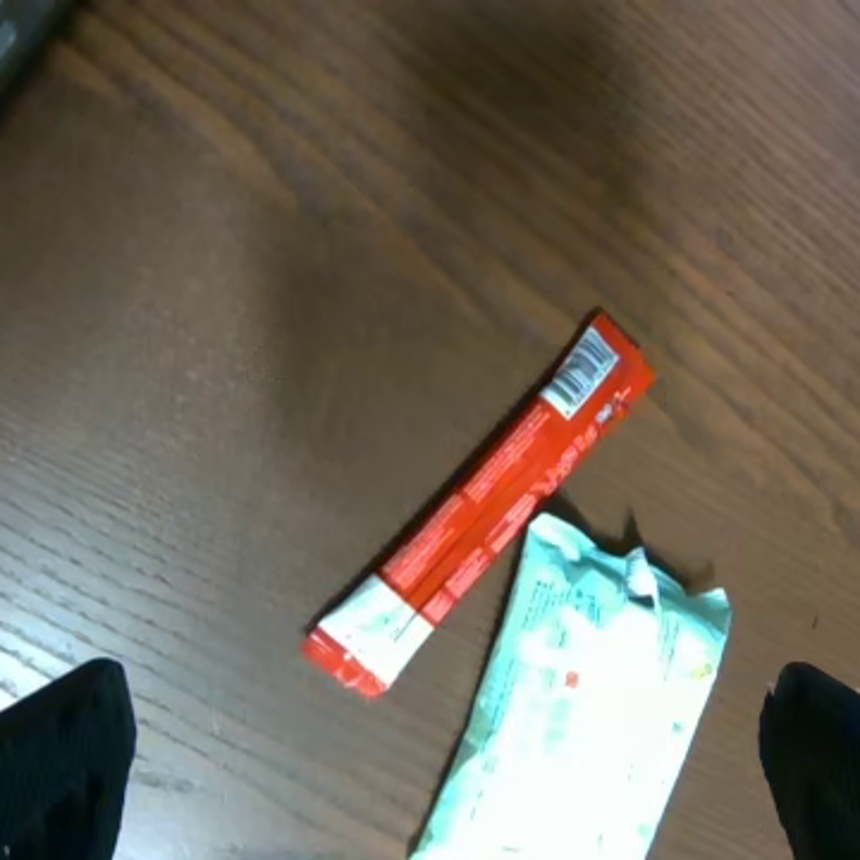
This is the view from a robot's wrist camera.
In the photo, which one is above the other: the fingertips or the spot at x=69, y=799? the fingertips
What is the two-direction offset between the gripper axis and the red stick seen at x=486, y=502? 0.015 m right, then 0.065 m down
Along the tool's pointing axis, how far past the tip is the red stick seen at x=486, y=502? approximately 0.155 m
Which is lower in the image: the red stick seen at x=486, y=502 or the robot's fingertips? the robot's fingertips
